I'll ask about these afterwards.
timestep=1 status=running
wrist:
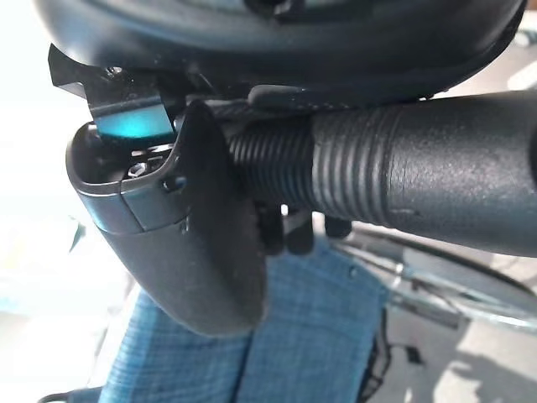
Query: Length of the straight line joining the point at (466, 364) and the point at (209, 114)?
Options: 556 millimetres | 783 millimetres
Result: 783 millimetres
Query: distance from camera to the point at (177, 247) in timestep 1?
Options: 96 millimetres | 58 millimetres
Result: 58 millimetres
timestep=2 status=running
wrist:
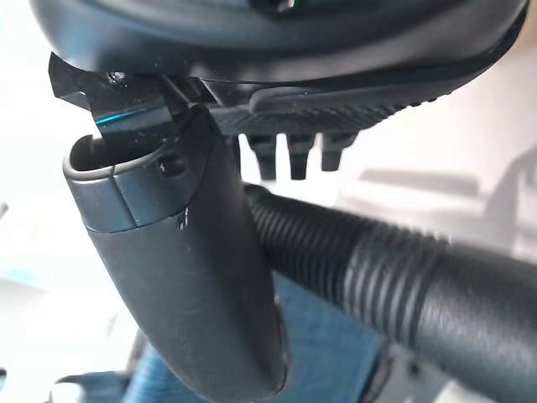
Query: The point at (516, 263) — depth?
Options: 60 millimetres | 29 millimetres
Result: 60 millimetres
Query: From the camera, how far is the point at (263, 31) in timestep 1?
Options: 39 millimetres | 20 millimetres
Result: 39 millimetres
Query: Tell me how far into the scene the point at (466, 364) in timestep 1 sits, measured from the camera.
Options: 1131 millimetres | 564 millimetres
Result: 564 millimetres
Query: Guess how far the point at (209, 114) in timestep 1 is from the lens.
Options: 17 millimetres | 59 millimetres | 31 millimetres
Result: 59 millimetres
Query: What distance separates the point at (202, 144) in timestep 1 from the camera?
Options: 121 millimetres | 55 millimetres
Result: 55 millimetres
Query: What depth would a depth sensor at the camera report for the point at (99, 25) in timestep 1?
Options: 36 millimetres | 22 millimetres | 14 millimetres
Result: 36 millimetres
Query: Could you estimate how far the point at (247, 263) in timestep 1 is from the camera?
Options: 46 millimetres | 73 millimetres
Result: 73 millimetres
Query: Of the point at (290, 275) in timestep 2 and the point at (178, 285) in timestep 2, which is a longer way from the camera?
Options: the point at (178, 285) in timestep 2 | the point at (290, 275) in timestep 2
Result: the point at (290, 275) in timestep 2
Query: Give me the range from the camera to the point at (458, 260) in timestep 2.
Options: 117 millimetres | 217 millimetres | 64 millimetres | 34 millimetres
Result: 64 millimetres
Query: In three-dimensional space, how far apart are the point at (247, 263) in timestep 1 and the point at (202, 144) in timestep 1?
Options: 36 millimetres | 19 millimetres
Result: 36 millimetres
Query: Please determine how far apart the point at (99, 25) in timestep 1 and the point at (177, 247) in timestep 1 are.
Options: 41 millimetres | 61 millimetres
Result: 41 millimetres
